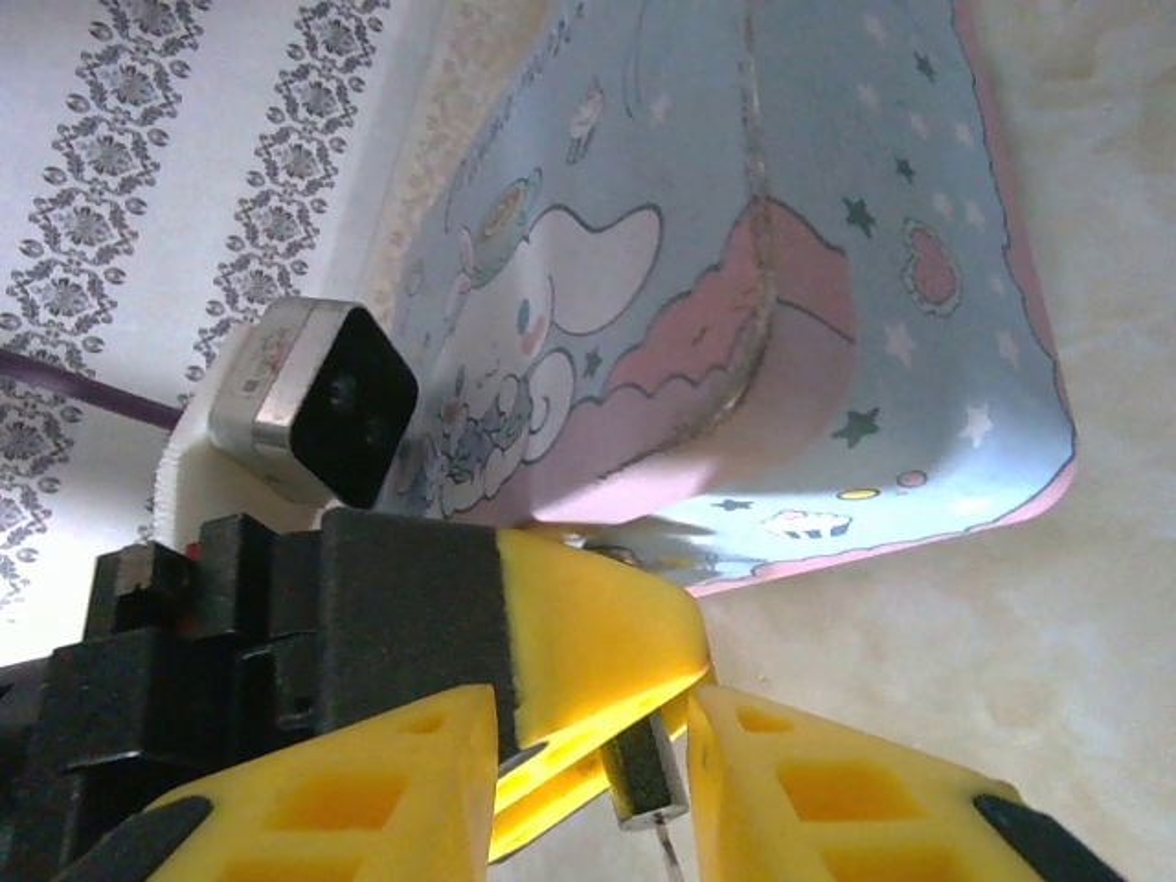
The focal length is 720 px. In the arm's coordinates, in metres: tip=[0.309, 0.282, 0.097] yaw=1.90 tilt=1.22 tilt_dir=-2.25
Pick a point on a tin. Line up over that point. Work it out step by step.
Tin: pixel (809, 276)
Where the gripper would land: (957, 735)
Offset right in the picture ≈ 0.038 m, ignoring height (the point only appears left of the landing spot because of the viewpoint)
Offset up in the picture ≈ 0.049 m
Picture right, in the arm's axes = (cos(yaw), sin(yaw)) = (cos(1.90), sin(1.90)) = (-0.323, 0.946)
Picture up, in the arm's axes = (-sin(yaw), cos(yaw)) = (-0.946, -0.323)
Move = offset right × picture right + offset up × picture up = 0.038 × (-0.323, 0.946) + 0.049 × (-0.946, -0.323) = (-0.059, 0.020) m
Goal = tip + move = (0.309, 0.282) + (-0.059, 0.020) = (0.250, 0.302) m
Distance to move = √((-0.059)² + 0.020²) = 0.062 m
Lined up to begin with (within 0.02 m)? 0.062 ≥ 0.02, so no
